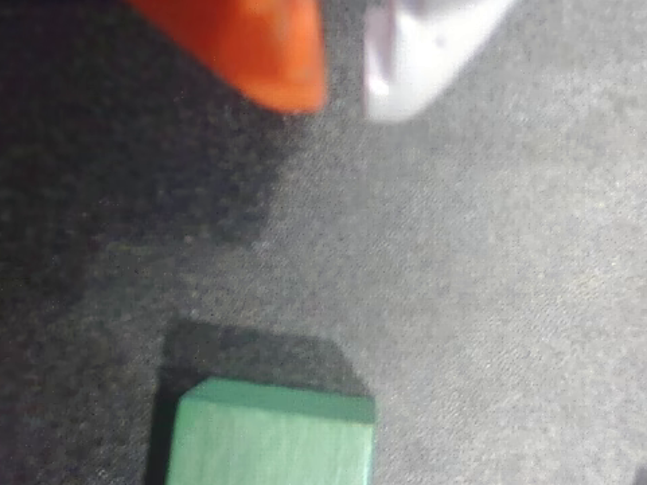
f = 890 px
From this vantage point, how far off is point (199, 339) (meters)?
0.155 m
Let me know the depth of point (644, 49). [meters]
0.169 m
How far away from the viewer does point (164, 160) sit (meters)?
0.157 m
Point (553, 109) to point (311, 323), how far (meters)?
0.061 m
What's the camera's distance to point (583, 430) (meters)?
0.161 m
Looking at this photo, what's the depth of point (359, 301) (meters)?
0.159 m
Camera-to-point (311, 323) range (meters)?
0.158 m
